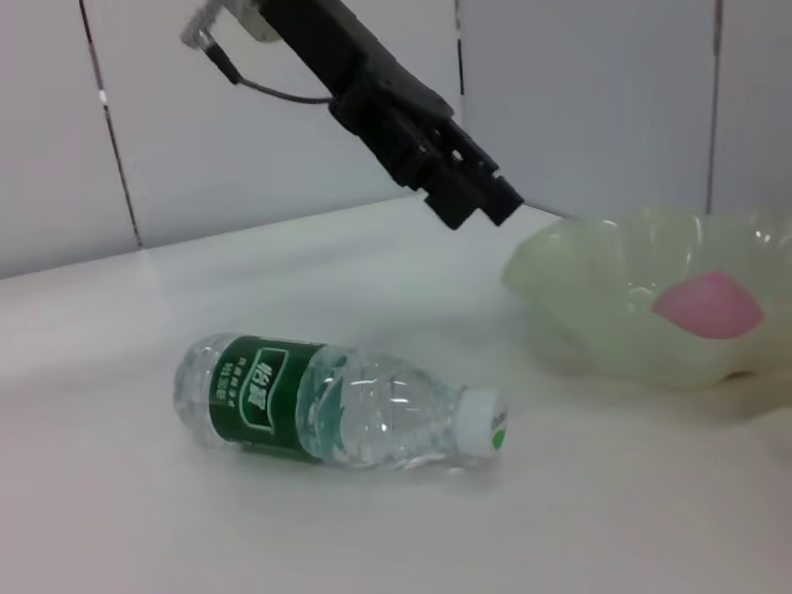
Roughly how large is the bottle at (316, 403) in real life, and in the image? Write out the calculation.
Physical size: about 18.0 cm
Endpoints: (175, 382), (505, 431)
Apparent size = sqrt((505 - 175)^2 + (431 - 382)^2) = 334 px
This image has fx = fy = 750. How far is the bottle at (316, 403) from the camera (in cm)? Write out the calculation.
Depth = focal length * physical size / apparent size = 750 * 18.0 / 334 = 40.4 cm
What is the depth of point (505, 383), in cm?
46.1
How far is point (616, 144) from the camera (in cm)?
66.9
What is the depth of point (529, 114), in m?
0.788
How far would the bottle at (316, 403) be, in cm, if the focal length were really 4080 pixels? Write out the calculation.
Depth = focal length * physical size / apparent size = 4080 * 18.0 / 334 = 219.9 cm
